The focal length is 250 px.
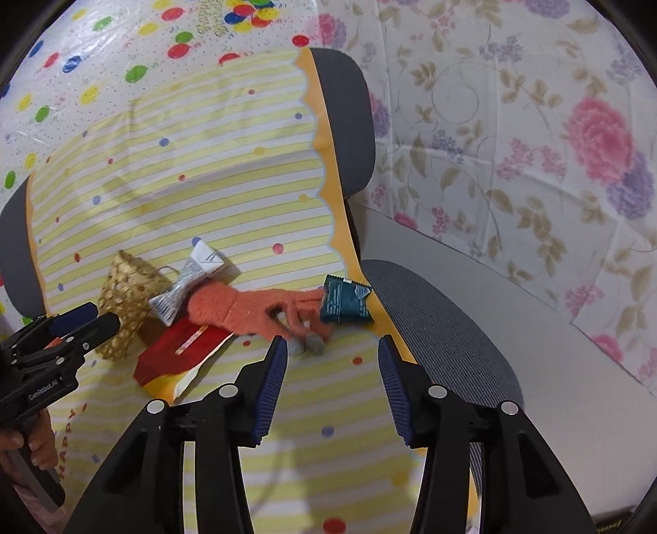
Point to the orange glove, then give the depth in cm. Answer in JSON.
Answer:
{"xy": [246, 310], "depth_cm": 27.3}

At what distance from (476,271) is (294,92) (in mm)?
430

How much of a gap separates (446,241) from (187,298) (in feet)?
1.498

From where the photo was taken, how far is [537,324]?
12.78 inches

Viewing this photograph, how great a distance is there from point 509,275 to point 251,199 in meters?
0.424

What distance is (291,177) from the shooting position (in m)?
0.318

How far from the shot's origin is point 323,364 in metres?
0.230

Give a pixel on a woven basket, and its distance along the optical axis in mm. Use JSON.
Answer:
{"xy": [123, 304], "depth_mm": 224}

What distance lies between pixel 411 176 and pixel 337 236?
0.248 m

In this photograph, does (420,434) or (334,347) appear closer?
(420,434)

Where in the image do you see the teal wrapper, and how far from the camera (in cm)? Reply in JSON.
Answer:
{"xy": [345, 303], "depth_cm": 26.1}

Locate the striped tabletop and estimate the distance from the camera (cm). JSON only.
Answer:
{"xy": [246, 197], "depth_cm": 31.3}

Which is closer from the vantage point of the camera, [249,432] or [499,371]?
[249,432]

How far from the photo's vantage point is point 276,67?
10.38 inches

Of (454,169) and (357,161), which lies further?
(454,169)

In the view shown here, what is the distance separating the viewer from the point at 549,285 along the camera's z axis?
286 mm

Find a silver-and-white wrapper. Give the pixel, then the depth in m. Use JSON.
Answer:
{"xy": [182, 284], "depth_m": 0.246}

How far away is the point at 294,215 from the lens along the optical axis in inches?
13.18

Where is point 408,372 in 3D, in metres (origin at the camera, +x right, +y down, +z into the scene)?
(0.029, 0.035, 0.088)

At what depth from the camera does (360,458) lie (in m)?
0.151

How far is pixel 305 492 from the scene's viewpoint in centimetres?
13.3

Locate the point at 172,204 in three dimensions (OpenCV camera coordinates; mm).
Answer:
(-217, -103, 287)
